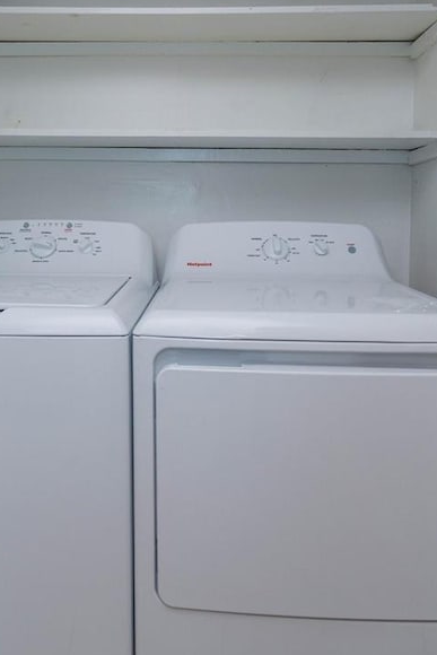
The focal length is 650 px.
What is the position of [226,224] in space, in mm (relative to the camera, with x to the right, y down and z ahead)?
(23, -309, 1927)

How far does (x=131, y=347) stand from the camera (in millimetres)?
1288

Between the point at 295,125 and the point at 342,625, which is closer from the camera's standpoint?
the point at 342,625

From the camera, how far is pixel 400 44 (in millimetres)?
2018

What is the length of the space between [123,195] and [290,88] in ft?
2.11

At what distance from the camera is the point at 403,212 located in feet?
7.01

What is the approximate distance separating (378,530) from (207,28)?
4.66ft

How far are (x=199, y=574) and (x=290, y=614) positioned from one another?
19 cm

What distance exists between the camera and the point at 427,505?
51.4 inches

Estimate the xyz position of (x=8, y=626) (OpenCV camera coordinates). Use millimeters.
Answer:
(-415, 584, 1332)

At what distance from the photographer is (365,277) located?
189cm

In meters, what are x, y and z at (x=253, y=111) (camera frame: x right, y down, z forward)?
(0.11, -0.70, 2.07)

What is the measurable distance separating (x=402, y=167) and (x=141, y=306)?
107cm

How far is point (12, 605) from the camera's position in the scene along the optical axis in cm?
133

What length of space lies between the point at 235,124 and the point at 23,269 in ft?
2.69

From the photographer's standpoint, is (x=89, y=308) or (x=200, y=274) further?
(x=200, y=274)

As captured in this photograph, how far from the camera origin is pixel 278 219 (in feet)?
7.01

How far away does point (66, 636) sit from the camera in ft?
4.39

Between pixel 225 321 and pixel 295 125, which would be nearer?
pixel 225 321

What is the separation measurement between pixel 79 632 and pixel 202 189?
132cm

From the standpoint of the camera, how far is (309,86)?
6.76ft
